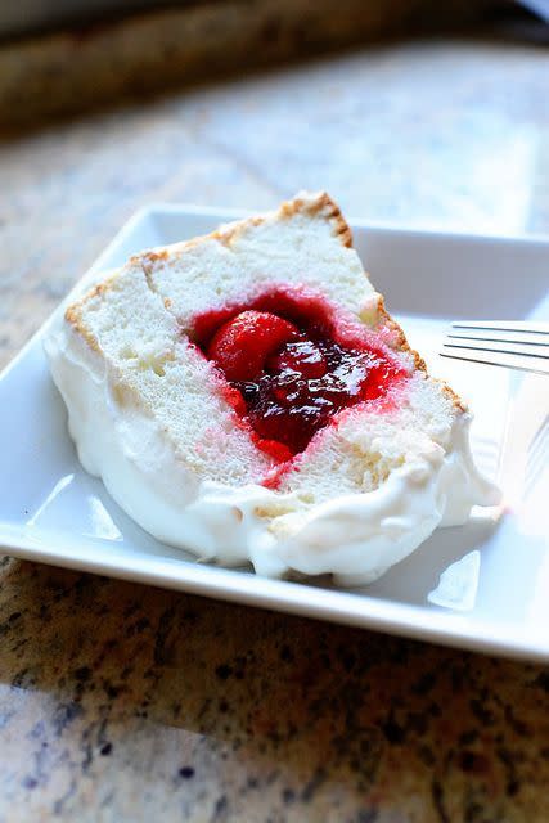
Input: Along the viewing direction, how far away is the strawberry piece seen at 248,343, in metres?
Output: 0.340 metres
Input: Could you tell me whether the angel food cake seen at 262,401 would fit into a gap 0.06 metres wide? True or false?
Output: false
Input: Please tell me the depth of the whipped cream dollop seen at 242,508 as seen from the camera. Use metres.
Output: 0.306 metres
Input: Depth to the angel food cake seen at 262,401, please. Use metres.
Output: 0.331 metres
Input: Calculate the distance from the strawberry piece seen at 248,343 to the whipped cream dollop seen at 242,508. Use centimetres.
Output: 5.2 centimetres
